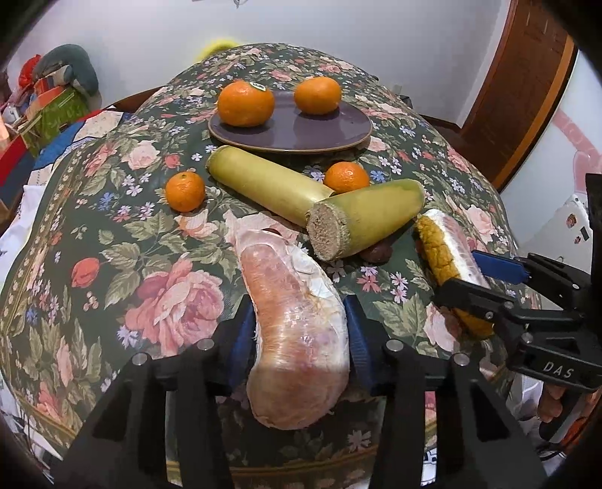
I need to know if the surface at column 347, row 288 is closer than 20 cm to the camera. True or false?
true

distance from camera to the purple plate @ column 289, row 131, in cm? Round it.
around 25 cm

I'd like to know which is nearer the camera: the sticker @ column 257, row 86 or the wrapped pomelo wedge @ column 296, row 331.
the wrapped pomelo wedge

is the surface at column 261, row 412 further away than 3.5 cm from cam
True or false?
true

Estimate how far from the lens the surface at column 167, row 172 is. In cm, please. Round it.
around 19 cm

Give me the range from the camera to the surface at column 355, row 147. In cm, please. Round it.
around 24 cm

